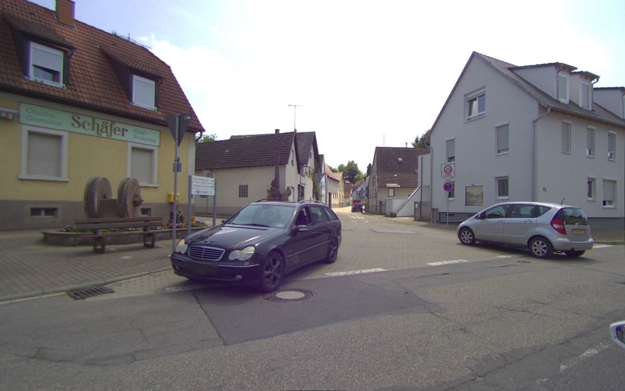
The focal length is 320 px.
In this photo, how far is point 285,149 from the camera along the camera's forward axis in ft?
82.7

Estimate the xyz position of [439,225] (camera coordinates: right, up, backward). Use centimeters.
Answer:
(781, -168, -2008)

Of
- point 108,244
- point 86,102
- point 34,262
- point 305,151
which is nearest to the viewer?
point 34,262

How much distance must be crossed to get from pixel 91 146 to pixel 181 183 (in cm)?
412

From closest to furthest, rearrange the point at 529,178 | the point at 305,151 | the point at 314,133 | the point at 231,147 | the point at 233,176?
the point at 529,178, the point at 233,176, the point at 231,147, the point at 305,151, the point at 314,133

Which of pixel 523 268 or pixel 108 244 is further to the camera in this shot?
pixel 108 244

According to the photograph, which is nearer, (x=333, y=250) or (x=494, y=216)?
(x=333, y=250)

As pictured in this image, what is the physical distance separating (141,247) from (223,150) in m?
21.6

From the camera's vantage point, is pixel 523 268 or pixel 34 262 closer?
pixel 34 262

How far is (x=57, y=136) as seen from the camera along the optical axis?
12.2 m

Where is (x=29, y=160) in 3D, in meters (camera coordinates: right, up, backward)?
(-10.33, 1.29, -11.58)

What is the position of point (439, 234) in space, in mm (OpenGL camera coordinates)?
(5475, -1560, -14099)

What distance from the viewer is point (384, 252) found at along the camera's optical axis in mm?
8943

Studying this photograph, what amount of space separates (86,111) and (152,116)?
2457 mm

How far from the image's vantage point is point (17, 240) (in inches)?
339

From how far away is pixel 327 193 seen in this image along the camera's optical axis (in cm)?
7845

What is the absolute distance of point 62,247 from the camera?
796 cm

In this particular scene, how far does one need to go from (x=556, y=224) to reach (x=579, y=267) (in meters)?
1.87

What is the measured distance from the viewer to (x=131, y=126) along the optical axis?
14187 millimetres

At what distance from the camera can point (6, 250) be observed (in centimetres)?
728

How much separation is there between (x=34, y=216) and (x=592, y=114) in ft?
92.5

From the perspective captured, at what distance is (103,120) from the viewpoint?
1330 centimetres

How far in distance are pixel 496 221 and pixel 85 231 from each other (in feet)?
40.2
